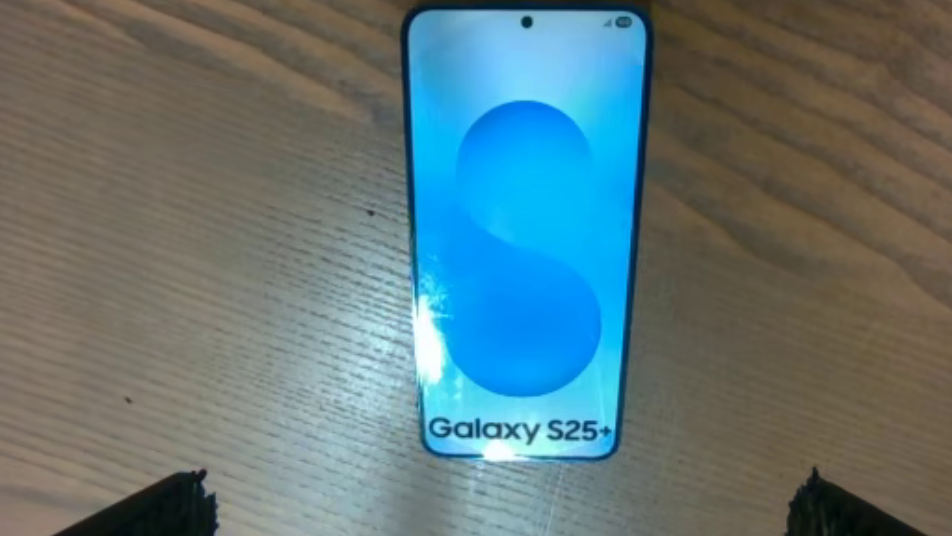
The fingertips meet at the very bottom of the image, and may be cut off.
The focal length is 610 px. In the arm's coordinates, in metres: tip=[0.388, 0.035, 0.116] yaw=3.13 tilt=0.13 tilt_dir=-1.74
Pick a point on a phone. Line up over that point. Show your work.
Phone: at (527, 75)
Spot straight below the gripper: (495, 285)
Gap right in the picture ≈ 0.009 m
Gap up in the picture ≈ 0.068 m
Picture right, in the arm's axes = (cos(yaw), sin(yaw)) = (cos(3.13), sin(3.13)) = (-1.000, 0.012)
Picture up, in the arm's axes = (-sin(yaw), cos(yaw)) = (-0.012, -1.000)
Move = gap right × picture right + gap up × picture up = 0.009 × (-1.000, 0.012) + 0.068 × (-0.012, -1.000) = (-0.010, -0.068) m
Goal = tip + move = (0.388, 0.035) + (-0.010, -0.068) = (0.378, -0.033) m
Length of the move = √((-0.010)² + (-0.068)²) = 0.069 m
Lined up to begin with (within 0.02 m)? 0.069 ≥ 0.02, so no
